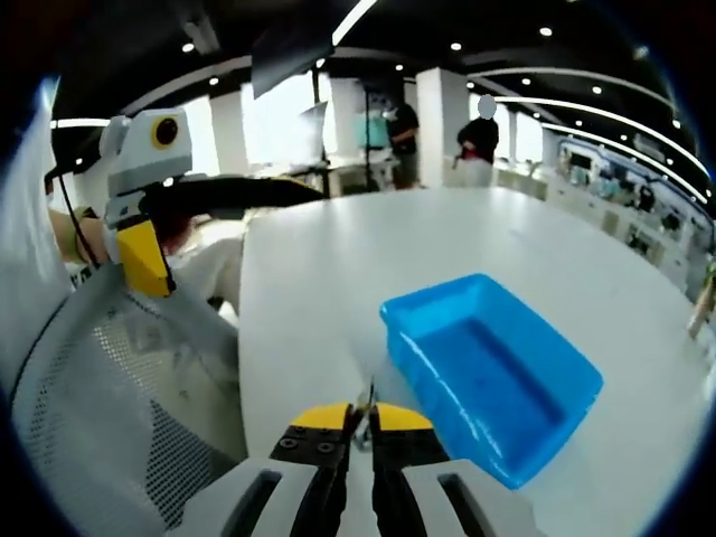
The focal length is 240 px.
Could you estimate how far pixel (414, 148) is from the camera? 2217 millimetres
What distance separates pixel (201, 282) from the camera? 802 millimetres
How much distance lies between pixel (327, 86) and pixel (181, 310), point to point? 4437 millimetres
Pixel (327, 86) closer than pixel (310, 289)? No
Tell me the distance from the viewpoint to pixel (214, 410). 166 millimetres
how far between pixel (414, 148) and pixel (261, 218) 2224 millimetres
